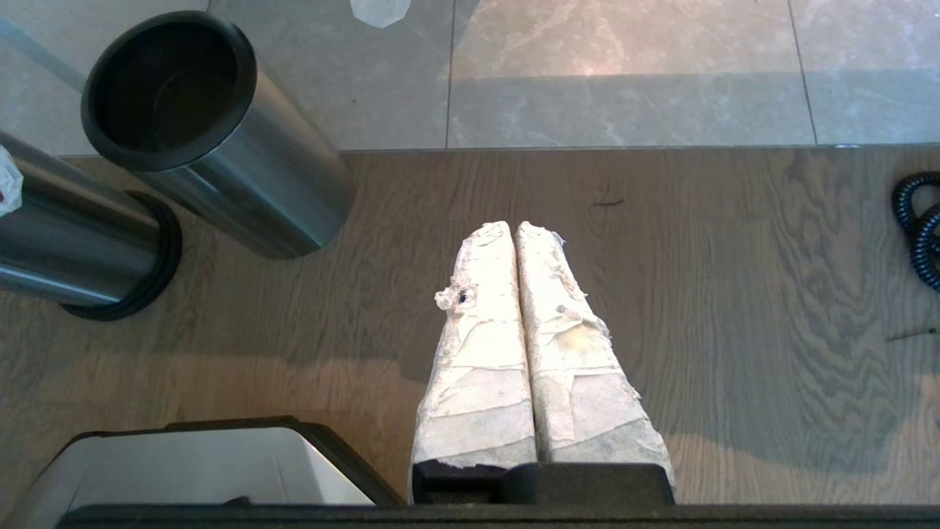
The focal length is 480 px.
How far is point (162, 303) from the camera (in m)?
0.801
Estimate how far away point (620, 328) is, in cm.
72.6
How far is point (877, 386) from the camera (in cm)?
69.5
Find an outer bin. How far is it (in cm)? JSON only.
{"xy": [191, 118], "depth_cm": 63.2}
